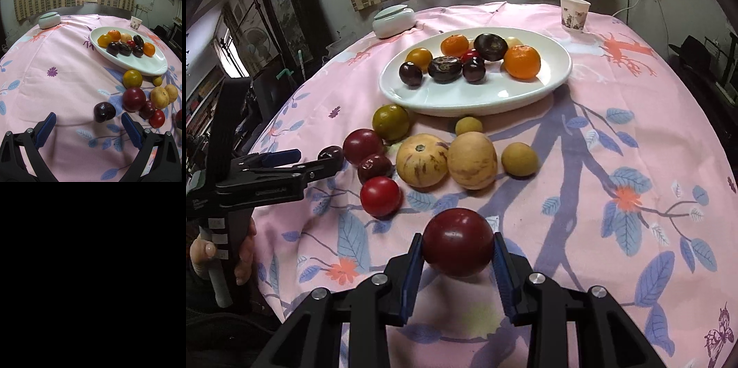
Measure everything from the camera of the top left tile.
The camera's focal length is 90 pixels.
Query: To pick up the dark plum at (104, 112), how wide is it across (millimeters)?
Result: ~31 millimeters
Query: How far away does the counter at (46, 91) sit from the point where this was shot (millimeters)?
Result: ~149 millimeters
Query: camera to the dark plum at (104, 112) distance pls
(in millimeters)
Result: ~111 millimeters
